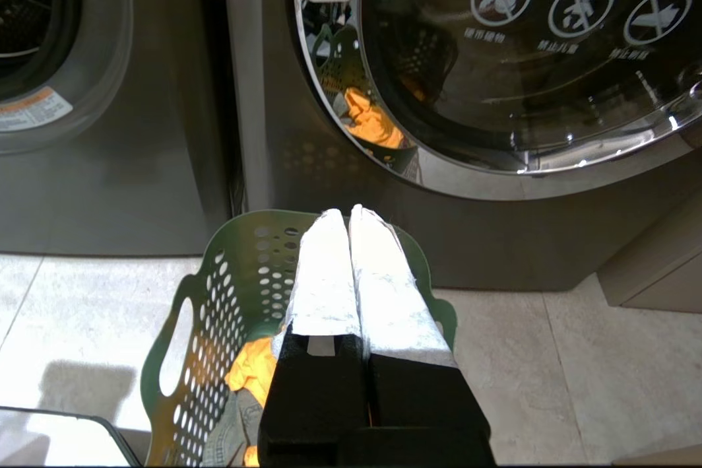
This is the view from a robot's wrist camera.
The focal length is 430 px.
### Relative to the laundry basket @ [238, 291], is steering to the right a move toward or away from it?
Away from

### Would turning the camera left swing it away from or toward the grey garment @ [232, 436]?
Toward

